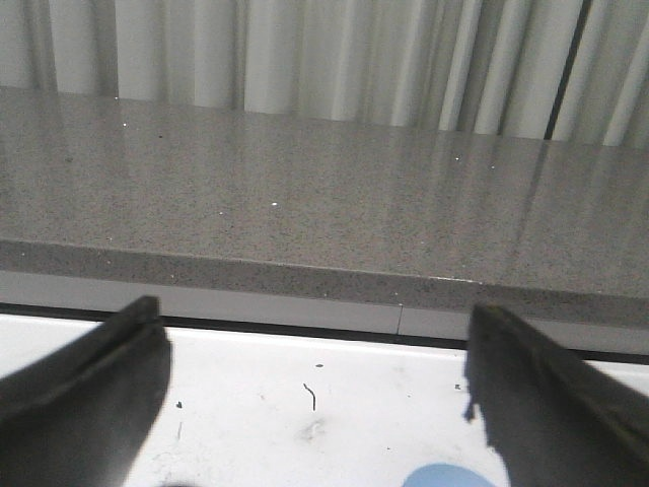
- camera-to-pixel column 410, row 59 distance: 104 cm.
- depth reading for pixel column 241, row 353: 54 cm.
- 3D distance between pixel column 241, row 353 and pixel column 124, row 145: 46 cm.
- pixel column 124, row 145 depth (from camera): 83 cm.
